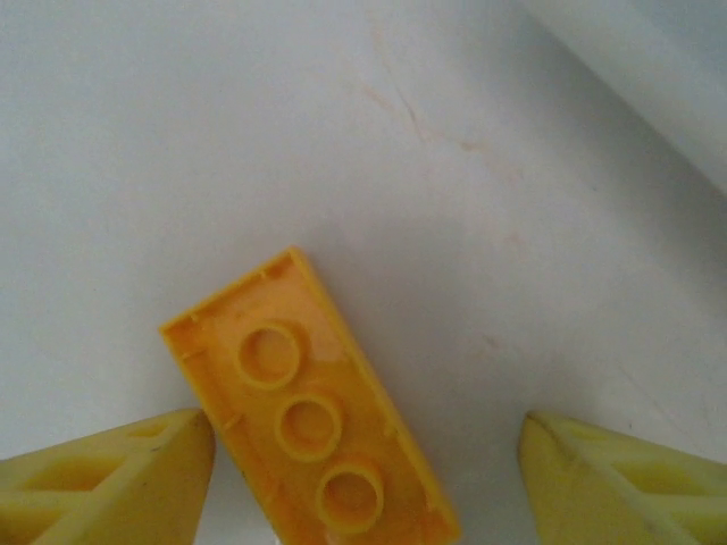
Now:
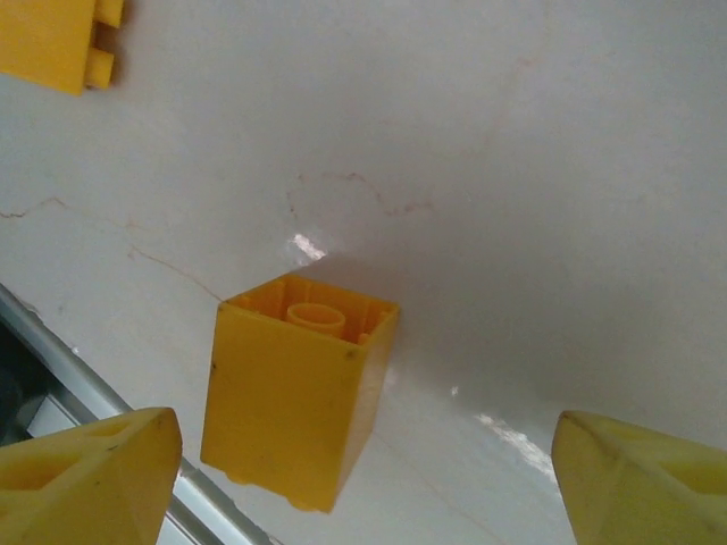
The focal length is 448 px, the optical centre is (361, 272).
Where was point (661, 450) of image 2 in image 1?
on the gripper
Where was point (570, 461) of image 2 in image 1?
on the gripper
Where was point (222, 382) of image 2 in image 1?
moved
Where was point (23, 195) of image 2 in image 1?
out of view
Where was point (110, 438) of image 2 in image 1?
on the gripper
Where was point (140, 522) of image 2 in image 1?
on the gripper
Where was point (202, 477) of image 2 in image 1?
out of view
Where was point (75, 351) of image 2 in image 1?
out of view
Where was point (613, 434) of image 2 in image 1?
on the gripper
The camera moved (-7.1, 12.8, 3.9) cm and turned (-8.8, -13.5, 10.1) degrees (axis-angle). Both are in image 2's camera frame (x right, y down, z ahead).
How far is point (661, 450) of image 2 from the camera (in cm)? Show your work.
In image 1: it moves with the camera, so can't triangulate
Depth by eye ~ 7.3 cm
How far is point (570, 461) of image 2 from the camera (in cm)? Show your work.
In image 1: it moves with the camera, so can't triangulate
Depth by eye ~ 8.8 cm
